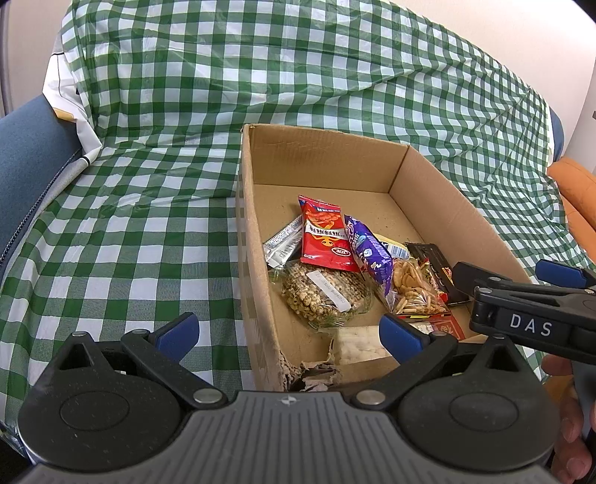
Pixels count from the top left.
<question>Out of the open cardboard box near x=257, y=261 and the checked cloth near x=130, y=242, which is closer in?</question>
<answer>The open cardboard box</answer>
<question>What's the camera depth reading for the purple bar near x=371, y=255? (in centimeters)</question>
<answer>Roughly 27.5 cm</answer>
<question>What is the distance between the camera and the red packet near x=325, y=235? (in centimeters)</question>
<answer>Roughly 32.6 cm</answer>
